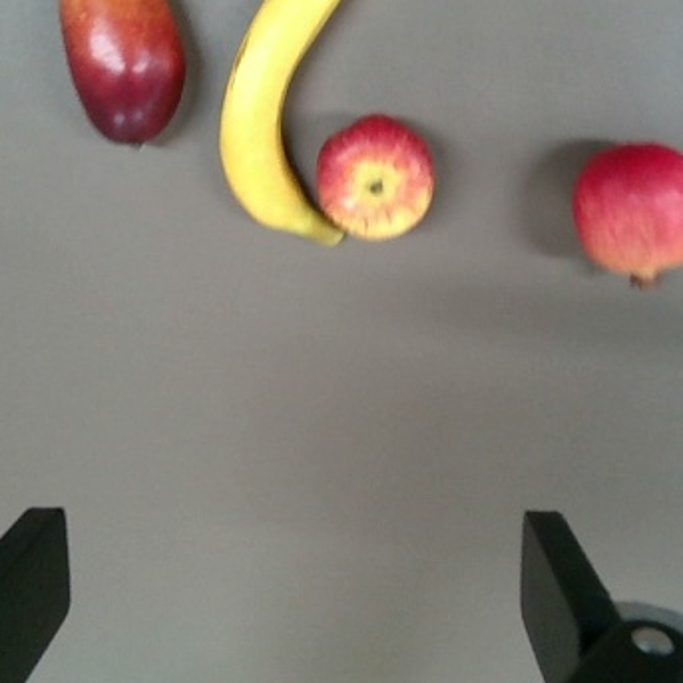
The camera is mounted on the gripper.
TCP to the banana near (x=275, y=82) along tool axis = 29.9 centimeters
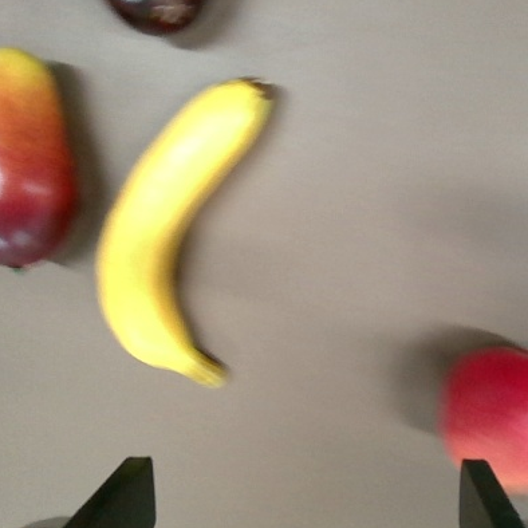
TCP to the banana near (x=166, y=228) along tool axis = 13.7 centimeters
